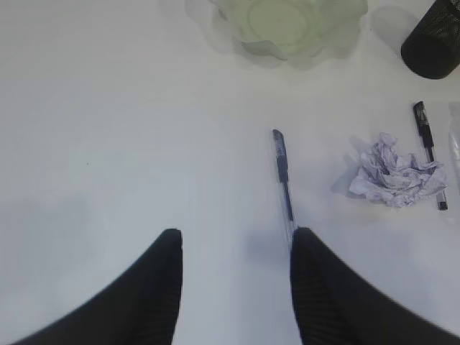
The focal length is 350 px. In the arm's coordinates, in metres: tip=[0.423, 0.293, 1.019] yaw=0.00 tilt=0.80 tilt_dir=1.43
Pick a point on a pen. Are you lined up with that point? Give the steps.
Pen: at (281, 169)
Where the gripper would land if lowered vertically: (194, 297)
Error right in the image: about 0.094 m
Error up in the image: about 0.142 m
Image right, in the arm's axes = (cos(yaw), sin(yaw)) = (cos(0.00), sin(0.00)) = (1.000, 0.000)
Image up, in the arm's axes = (-sin(yaw), cos(yaw)) = (0.000, 1.000)
Move = error right * image right + error up * image up = 0.094 * (1.000, 0.000) + 0.142 * (0.000, 1.000) = (0.094, 0.142) m
Target = tip + move = (0.423, 0.293) + (0.094, 0.142) = (0.517, 0.435) m
Length of the move = sqrt(0.094^2 + 0.142^2) = 0.170 m
Lined up (within 0.02 m)? 0.170 >= 0.02, so no
